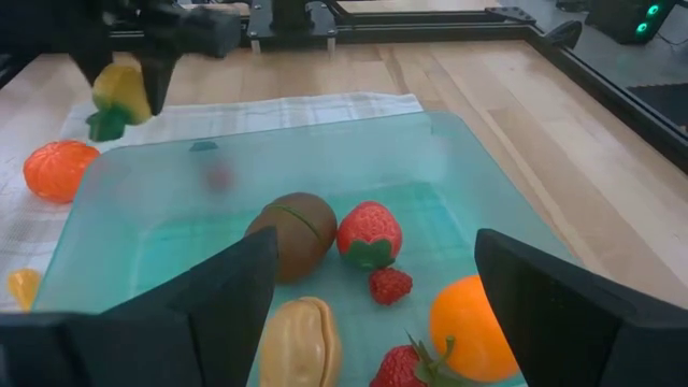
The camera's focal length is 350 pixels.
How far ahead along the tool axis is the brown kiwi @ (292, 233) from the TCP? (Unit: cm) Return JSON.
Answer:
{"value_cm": 9.5}
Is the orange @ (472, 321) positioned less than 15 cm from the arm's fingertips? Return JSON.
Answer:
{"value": true}
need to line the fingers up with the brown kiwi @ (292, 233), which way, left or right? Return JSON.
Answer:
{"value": "left"}
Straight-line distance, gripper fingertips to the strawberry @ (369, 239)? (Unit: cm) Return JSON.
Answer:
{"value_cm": 10.7}
